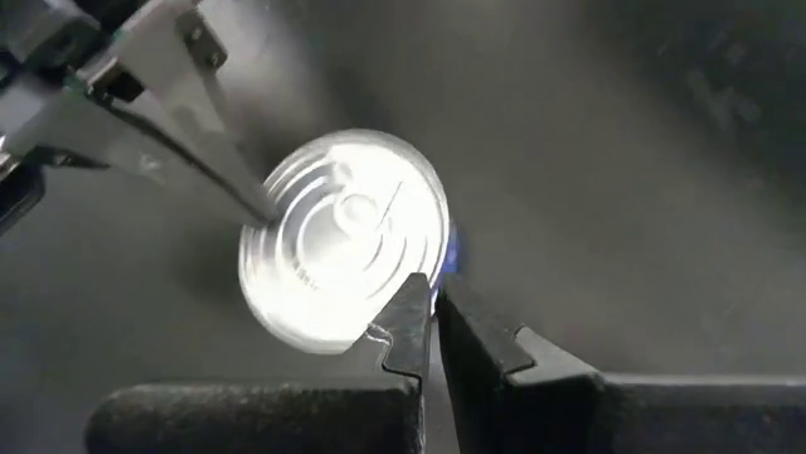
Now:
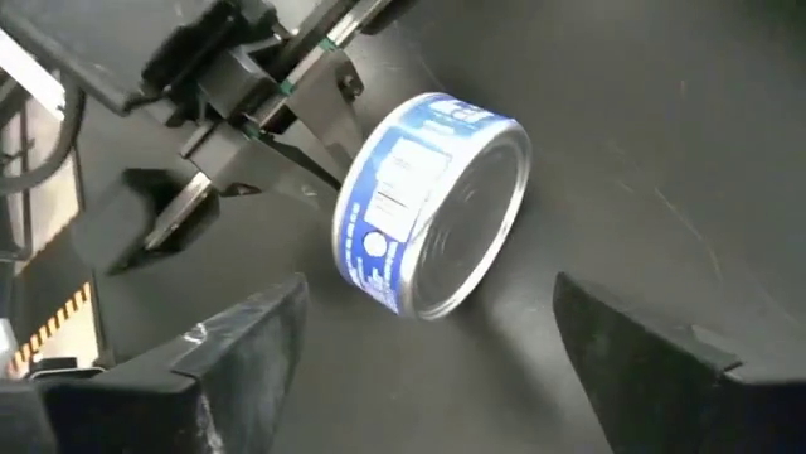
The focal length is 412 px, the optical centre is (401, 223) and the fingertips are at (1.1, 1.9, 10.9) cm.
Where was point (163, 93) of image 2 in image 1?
out of view
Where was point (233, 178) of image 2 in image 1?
[39, 138]
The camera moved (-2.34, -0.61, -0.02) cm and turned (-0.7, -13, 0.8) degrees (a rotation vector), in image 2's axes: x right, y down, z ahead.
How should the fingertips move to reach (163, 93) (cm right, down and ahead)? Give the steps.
Same point in image 1: out of view, so can't triangulate
Depth ≈ 13.4 cm
Right of the camera ≈ -7.9 cm
Down from the camera ≈ -4.3 cm
Offset = (right, down, depth) - fingertips = (-7.9, -4.3, 13.4) - (1.1, 1.9, 10.9) = (-9.0, -6.2, 2.5) cm
Is that point where the fingertips would close? no
